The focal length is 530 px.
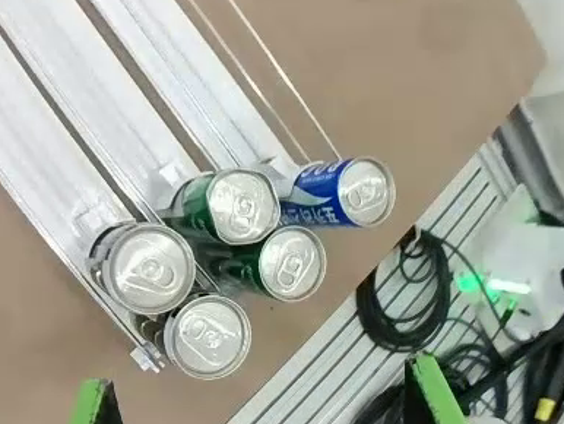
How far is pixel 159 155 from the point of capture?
449 mm

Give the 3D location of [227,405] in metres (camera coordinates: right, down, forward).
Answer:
(-0.051, 0.182, 0.475)

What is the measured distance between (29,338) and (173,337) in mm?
171

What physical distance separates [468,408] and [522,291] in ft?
0.67

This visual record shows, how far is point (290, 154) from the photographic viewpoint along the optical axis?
51.5cm

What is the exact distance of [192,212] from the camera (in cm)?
34.7

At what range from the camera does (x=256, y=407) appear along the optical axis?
644 millimetres

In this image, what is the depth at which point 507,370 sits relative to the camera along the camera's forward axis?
806 mm

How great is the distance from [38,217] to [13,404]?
161mm

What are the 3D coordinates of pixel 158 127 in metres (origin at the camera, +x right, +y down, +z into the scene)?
(-0.107, -0.073, 0.449)

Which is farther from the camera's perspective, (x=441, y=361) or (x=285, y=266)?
(x=441, y=361)

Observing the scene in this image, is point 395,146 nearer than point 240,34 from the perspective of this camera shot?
No

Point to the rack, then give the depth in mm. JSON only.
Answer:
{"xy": [70, 84], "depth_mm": 415}

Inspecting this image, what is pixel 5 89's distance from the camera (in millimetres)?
389

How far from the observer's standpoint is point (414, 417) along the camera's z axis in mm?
136

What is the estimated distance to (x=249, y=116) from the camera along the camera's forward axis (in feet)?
1.60

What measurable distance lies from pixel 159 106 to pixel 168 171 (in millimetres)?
59

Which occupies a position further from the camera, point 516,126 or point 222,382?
point 516,126
